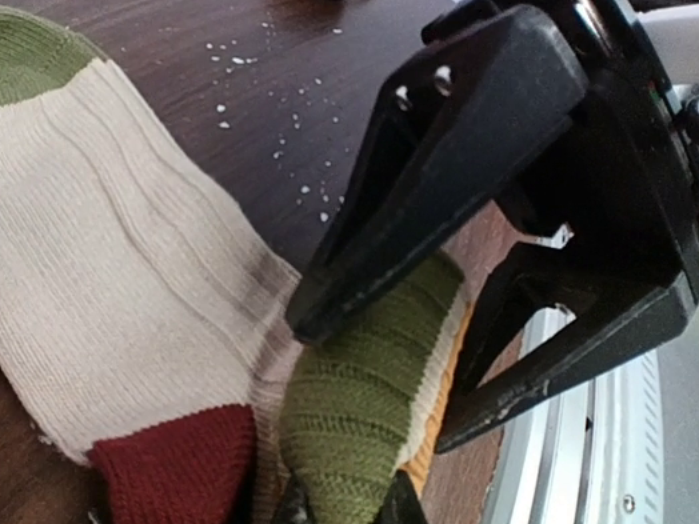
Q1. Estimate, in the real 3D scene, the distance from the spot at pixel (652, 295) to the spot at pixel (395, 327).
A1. Estimated: 6.3cm.

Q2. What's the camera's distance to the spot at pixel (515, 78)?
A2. Roughly 7.1cm.

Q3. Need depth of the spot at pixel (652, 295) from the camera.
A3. 9.1cm or so.

